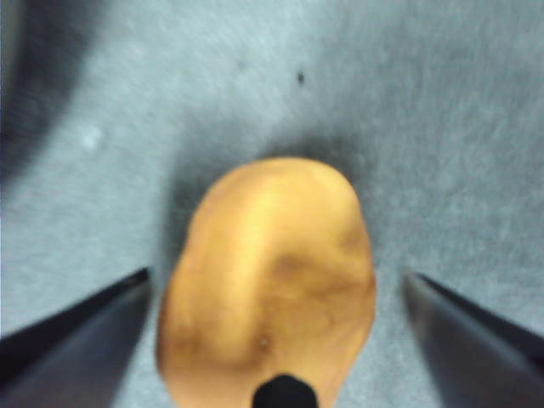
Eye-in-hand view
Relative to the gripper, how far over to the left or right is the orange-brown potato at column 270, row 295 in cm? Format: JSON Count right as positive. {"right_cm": -0.2}
